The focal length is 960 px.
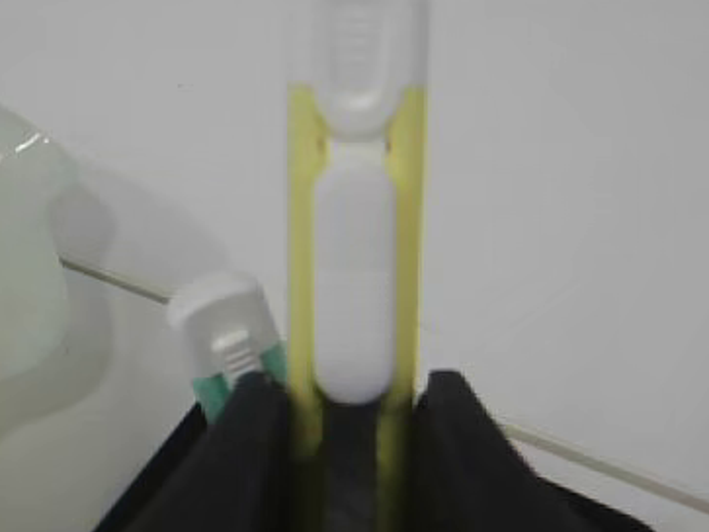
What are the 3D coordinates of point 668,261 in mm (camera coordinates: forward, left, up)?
(333, -109, 2)

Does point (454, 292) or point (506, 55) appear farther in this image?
point (506, 55)

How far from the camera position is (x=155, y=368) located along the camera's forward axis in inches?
11.68

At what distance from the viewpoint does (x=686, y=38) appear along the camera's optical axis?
44.5 cm

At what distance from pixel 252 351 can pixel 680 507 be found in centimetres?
16.2

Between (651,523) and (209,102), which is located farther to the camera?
(209,102)

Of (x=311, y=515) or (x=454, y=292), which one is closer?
(x=311, y=515)

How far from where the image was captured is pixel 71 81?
1.374 ft

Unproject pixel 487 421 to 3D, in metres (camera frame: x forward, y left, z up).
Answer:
(0.104, -0.014, -0.017)

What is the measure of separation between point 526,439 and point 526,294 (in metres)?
0.059

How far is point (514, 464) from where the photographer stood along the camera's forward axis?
0.095 m

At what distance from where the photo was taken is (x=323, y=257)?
100 mm

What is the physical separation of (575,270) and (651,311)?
0.029 m

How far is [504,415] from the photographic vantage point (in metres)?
0.284

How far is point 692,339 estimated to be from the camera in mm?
306

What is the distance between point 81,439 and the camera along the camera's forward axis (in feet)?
0.909

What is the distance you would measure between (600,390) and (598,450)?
0.022 meters
